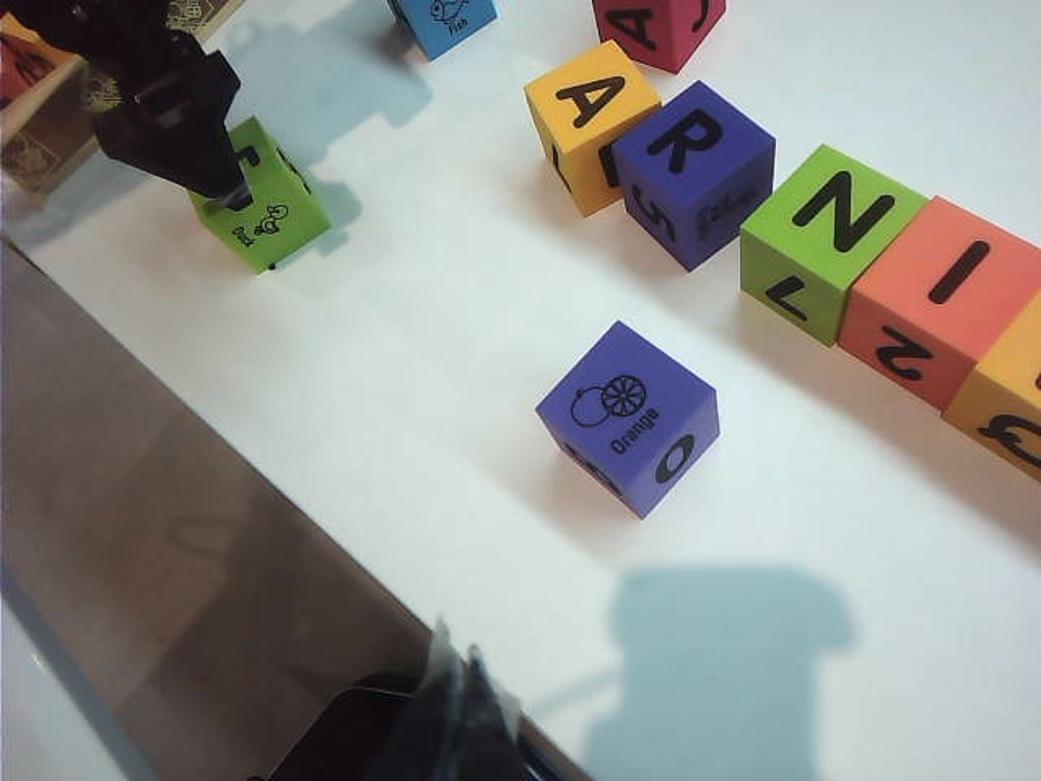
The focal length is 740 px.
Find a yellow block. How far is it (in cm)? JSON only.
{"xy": [591, 98], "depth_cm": 35.5}
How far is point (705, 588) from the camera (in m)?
0.308
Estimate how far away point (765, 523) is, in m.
0.312
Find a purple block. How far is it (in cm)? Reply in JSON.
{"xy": [627, 414], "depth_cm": 29.1}
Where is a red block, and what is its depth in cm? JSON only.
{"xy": [659, 33], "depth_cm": 39.1}
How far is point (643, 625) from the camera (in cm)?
30.9
